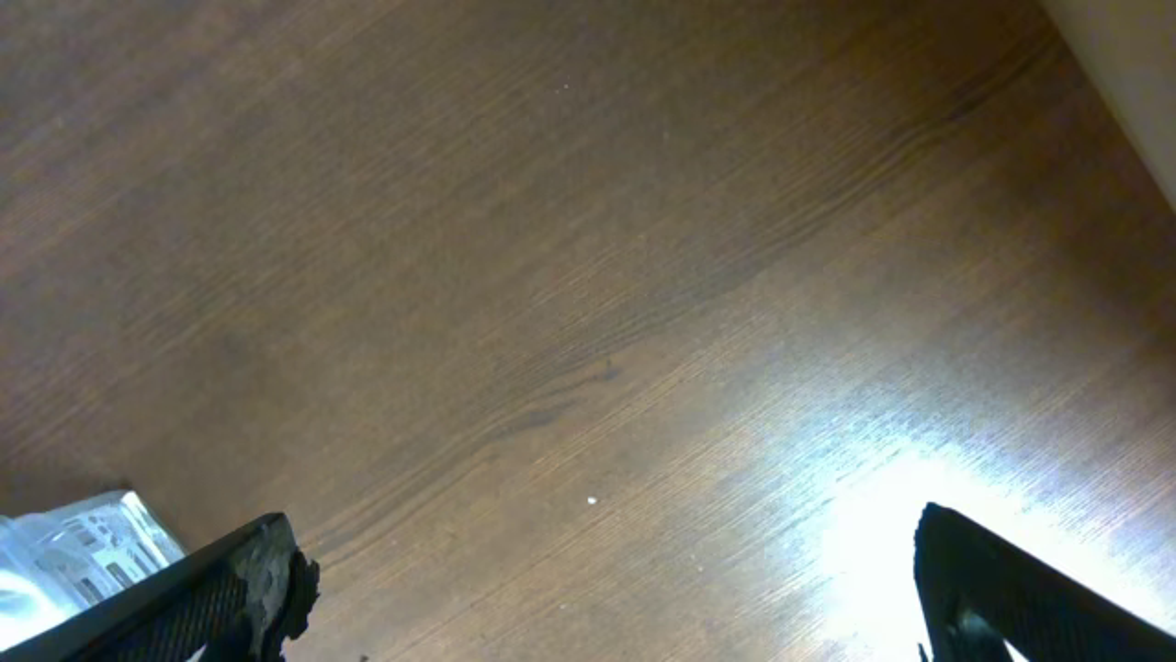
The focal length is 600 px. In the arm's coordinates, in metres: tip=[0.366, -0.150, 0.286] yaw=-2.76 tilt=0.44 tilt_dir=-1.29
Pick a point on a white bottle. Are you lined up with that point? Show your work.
White bottle: at (87, 548)
Going straight down, the gripper lands at: (564, 385)
Gap right in the picture ~ -0.266 m
Gap up in the picture ~ -0.087 m
Picture right, in the arm's axes = (cos(yaw), sin(yaw)) = (cos(-2.76), sin(-2.76)) = (-0.928, -0.372)
Picture up, in the arm's axes = (-sin(yaw), cos(yaw)) = (0.372, -0.928)
Move = gap right * picture right + gap up * picture up = -0.266 * (-0.928, -0.372) + (-0.087) * (0.372, -0.928) = (0.214, 0.180) m
Goal = tip + move = (0.366, -0.150) + (0.214, 0.180) = (0.580, 0.030) m
Length of the move = sqrt(0.214**2 + 0.180**2) = 0.280 m
Lined up (within 0.02 m)? 0.280 >= 0.02, so no
